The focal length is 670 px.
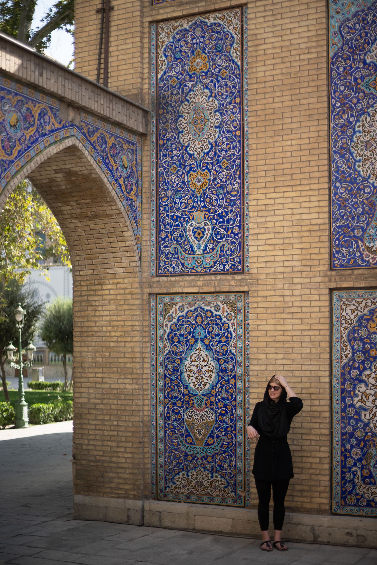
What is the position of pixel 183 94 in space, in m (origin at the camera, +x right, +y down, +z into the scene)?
(-0.06, -2.21, 7.84)

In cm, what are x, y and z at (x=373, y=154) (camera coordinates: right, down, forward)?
(192, -133, 692)

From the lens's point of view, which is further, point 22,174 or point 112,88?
point 112,88

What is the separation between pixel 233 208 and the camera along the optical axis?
296 inches

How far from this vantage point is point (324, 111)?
7129 mm

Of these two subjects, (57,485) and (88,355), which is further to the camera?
(57,485)

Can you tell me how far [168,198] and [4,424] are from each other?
39.2 ft

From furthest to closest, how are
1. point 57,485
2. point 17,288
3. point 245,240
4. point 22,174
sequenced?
point 17,288 → point 57,485 → point 245,240 → point 22,174

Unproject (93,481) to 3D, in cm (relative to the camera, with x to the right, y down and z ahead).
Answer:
(-114, 238, 797)

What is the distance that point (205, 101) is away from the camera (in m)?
7.71

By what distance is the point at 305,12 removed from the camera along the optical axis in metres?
7.24

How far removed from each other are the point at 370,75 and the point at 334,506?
4.52 m

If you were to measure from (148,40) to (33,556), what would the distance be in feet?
19.4

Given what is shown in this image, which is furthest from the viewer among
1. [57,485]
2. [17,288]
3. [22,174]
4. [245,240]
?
[17,288]

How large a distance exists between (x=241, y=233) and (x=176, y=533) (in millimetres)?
3404

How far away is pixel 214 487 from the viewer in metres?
7.47

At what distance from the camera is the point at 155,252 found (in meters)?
7.92

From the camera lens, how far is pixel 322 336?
7.00 m

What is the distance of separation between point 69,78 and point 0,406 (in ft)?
43.5

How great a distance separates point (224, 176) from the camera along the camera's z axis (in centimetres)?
759

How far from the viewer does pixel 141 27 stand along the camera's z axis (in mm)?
8016

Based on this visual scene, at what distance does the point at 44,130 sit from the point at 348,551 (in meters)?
5.08
